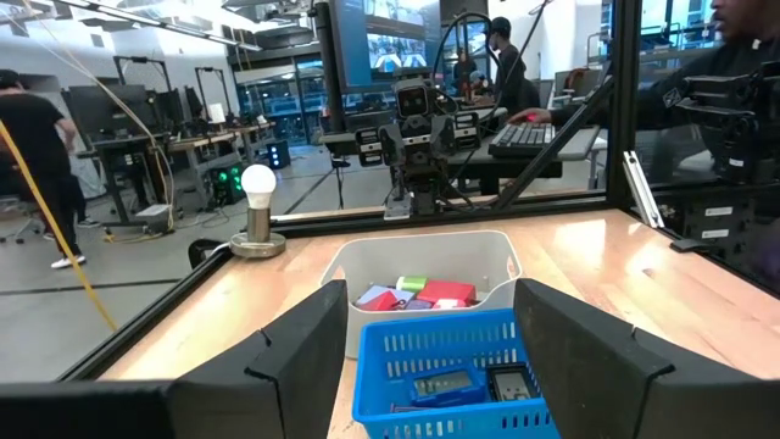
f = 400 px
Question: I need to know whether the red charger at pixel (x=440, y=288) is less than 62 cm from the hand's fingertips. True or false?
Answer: True.

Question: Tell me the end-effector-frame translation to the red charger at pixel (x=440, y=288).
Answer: Right 4.3 cm, down 16.8 cm, forward 30.4 cm.

